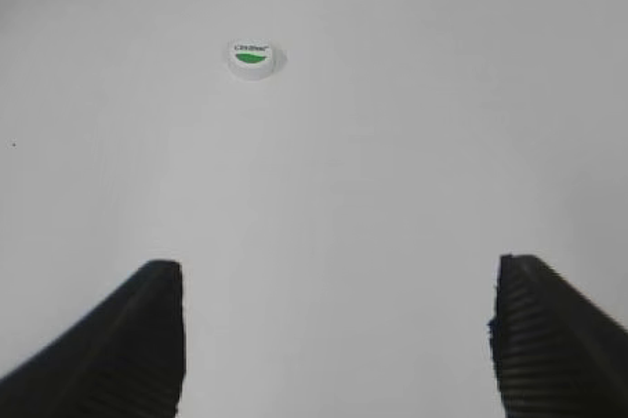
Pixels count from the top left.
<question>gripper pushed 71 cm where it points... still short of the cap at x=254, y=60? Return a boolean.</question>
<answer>False</answer>
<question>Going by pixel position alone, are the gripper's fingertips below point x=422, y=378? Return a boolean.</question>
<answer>False</answer>
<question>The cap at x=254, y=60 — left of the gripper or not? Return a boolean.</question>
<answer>True</answer>
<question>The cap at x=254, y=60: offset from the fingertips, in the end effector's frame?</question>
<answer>5.6 cm to the left, then 5.2 cm down, then 35.7 cm forward</answer>
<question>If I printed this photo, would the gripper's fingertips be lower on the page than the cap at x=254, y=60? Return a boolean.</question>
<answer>True</answer>
